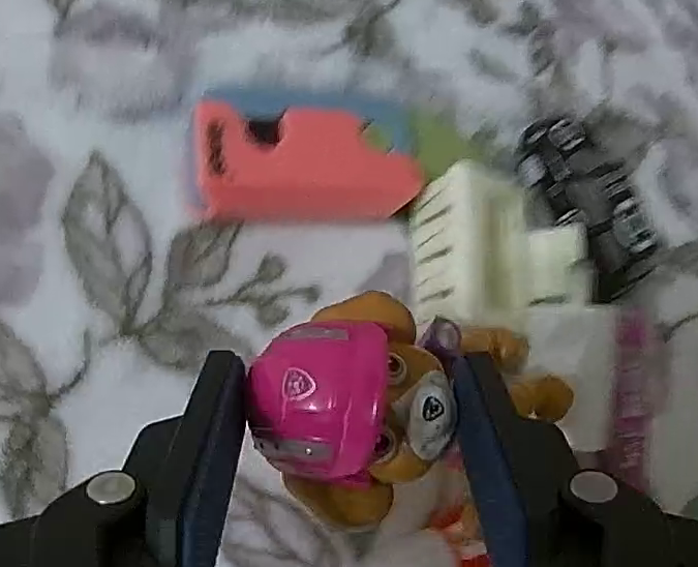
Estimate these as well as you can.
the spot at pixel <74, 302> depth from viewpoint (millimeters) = 165
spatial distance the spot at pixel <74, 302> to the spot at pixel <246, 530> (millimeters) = 79
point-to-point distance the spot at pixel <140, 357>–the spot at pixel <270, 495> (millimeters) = 53
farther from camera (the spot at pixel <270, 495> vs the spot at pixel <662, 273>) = spot at pixel <662, 273>
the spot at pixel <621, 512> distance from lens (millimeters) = 72
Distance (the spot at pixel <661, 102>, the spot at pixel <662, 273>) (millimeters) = 95
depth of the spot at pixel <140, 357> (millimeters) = 169
